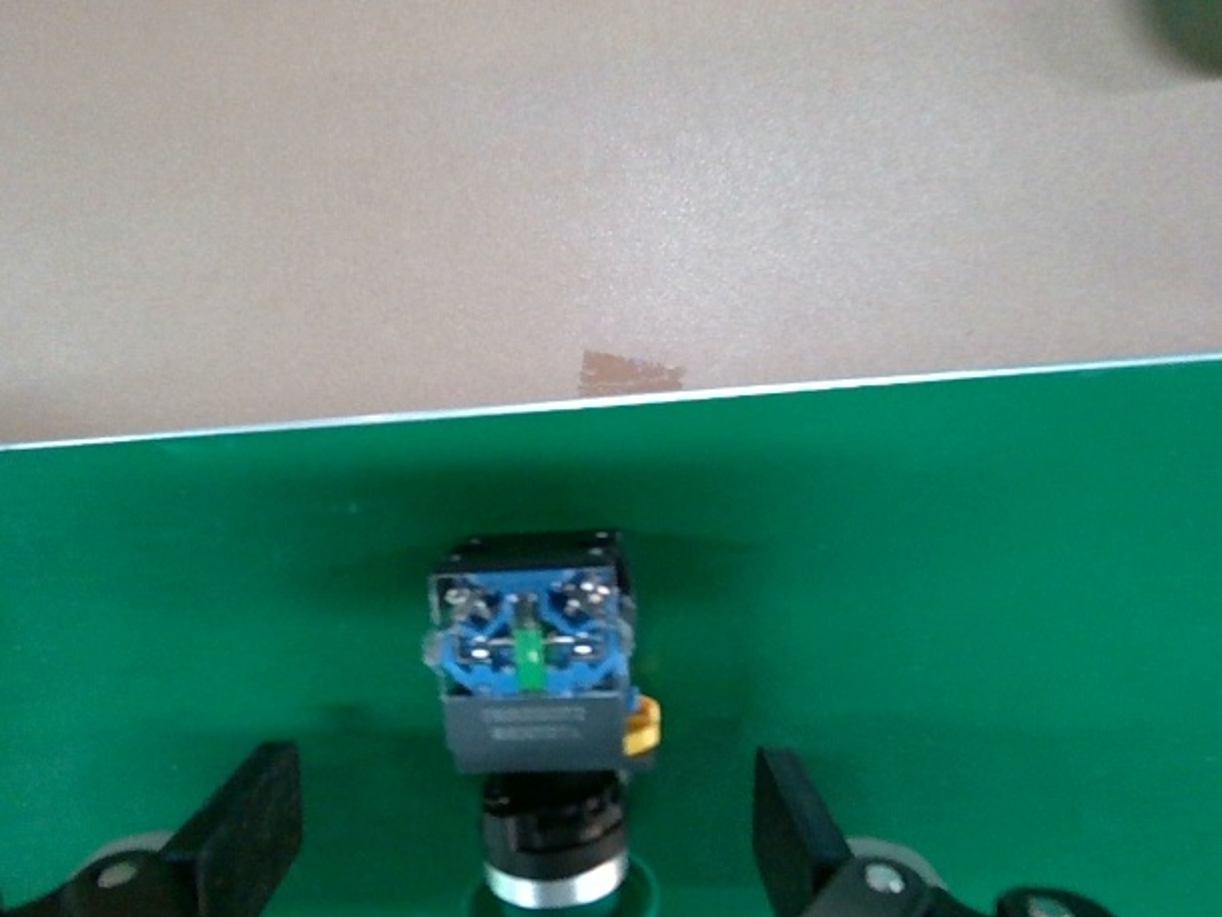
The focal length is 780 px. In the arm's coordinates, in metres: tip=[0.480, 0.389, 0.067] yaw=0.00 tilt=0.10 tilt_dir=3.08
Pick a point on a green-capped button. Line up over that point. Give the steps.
Green-capped button: at (536, 701)
Where the gripper would land: (533, 767)
Gap right in the image ~ 0.004 m
Gap up in the image ~ 0.021 m
Image right, in the arm's axes = (cos(yaw), sin(yaw)) = (cos(0.00), sin(0.00)) = (1.000, 0.000)
Image up, in the arm's axes = (-sin(yaw), cos(yaw)) = (0.000, 1.000)
Move = gap right * image right + gap up * image up = 0.004 * (1.000, 0.000) + 0.021 * (0.000, 1.000) = (0.004, 0.021) m
New position = tip + move = (0.480, 0.389) + (0.004, 0.021) = (0.484, 0.410) m
Distance to move = sqrt(0.004**2 + 0.021**2) = 0.021 m
Lined up already (within 0.02 m)? 0.021 >= 0.02, so no
